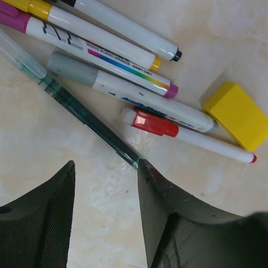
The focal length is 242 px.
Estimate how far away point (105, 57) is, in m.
0.145
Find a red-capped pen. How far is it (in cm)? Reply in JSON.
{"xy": [185, 134], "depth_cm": 16.9}
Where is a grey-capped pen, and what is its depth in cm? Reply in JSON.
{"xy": [131, 92], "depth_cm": 15.3}
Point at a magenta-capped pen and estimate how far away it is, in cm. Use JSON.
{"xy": [91, 51], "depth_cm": 14.3}
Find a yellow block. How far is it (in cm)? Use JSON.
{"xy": [239, 116], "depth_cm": 16.4}
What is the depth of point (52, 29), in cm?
13.8
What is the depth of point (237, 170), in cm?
19.5
